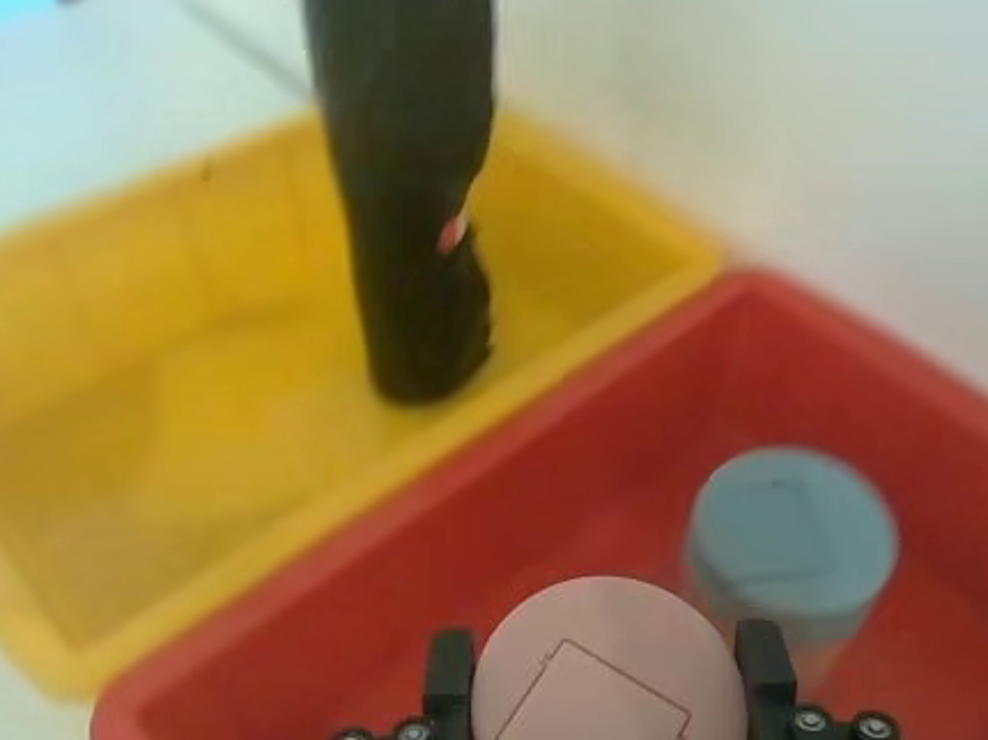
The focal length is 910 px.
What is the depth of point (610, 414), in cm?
34.8
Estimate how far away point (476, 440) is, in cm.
31.7
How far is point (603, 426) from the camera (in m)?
0.350
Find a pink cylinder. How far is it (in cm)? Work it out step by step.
Position in the image: (587, 718)
Edges: (472, 711), (745, 711)
Size in the image = 745 − 472 = 273 px
True size ≈ 4.7 cm
Distance from the camera = focal length × true size / size in the image = 910 × 4.7 / 273 = 15.7 cm
